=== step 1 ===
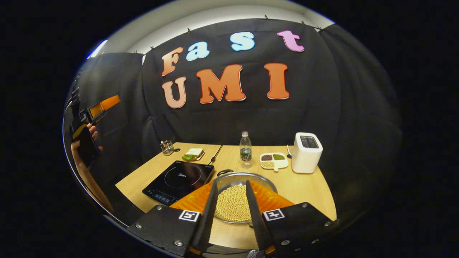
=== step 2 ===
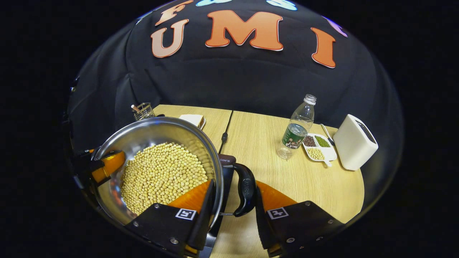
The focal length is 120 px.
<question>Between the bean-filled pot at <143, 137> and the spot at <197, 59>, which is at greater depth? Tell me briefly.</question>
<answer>Farther: the spot at <197, 59></answer>
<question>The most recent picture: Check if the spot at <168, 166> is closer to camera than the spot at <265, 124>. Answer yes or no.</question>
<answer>yes</answer>
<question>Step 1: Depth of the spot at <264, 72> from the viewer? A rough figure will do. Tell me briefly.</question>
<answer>631mm from the camera.</answer>
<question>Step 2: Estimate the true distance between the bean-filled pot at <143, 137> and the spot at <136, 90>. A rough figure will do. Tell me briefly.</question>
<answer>About 610mm.</answer>
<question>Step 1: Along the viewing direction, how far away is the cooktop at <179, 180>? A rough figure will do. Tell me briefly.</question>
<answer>Somewhere near 517mm.</answer>
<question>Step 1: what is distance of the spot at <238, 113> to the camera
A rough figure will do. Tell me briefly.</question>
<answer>Maybe 816mm.</answer>
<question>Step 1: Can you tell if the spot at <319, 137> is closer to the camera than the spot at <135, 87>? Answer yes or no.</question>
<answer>yes</answer>
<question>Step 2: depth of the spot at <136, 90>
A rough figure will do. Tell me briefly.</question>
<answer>Depth: 515mm.</answer>
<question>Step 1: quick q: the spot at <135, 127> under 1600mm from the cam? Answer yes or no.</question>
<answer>yes</answer>
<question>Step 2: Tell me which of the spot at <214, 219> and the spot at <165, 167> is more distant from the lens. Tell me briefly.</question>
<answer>I think the spot at <165, 167>.</answer>
